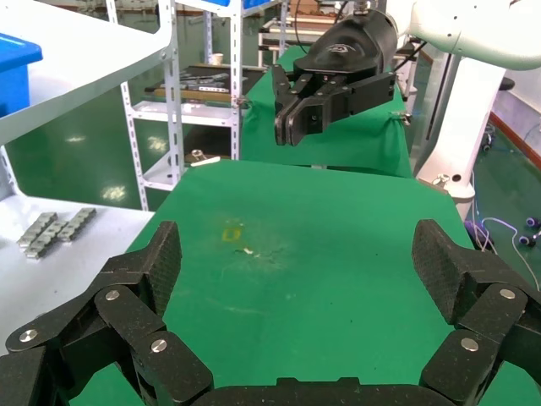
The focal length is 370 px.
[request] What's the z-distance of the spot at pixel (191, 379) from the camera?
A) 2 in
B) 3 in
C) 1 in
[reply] B
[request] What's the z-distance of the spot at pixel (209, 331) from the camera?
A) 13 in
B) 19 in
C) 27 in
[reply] B
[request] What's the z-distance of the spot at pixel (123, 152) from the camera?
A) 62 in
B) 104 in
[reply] B
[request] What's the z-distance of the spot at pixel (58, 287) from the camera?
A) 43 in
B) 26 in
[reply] B
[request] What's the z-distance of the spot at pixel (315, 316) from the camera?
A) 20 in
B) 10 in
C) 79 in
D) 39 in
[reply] A
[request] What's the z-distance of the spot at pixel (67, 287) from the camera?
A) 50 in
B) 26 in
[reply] B
